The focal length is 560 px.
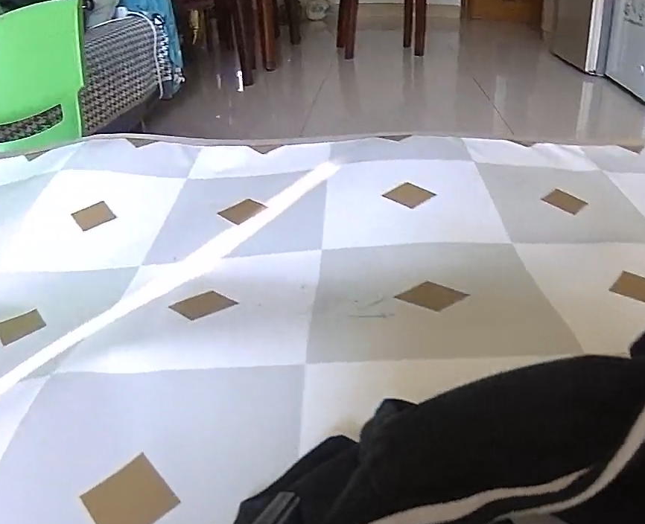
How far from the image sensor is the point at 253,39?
2.343m

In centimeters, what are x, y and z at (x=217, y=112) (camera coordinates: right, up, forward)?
(-37.0, 53.3, 187.7)

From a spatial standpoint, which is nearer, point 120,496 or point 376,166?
point 120,496

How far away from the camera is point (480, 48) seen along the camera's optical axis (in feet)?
9.425

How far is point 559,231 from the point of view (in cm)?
49.5

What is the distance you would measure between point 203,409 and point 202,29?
3315mm

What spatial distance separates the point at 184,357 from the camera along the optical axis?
339 millimetres

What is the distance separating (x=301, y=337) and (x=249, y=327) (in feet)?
0.133

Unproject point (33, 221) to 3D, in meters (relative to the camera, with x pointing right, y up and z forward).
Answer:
(-0.326, 0.060, 0.568)

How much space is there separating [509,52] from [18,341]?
2.944 m

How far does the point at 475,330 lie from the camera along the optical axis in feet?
1.136

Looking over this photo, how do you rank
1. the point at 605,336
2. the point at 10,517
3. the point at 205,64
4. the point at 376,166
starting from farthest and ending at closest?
the point at 205,64 → the point at 376,166 → the point at 605,336 → the point at 10,517

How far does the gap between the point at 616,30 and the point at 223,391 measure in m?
2.593

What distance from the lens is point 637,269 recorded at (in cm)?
42.0

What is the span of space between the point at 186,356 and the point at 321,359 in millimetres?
87

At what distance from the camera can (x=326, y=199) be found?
0.577 metres

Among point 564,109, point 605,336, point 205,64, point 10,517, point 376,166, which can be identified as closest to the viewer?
point 10,517

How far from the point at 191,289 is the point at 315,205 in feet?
0.561

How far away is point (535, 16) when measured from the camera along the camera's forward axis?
13.344 ft

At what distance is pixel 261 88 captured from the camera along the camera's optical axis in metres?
2.120

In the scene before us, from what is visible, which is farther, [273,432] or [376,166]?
[376,166]

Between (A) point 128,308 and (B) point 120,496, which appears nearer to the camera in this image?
(B) point 120,496

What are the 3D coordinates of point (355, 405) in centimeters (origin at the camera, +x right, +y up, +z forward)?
(1.7, -7.6, 29.0)
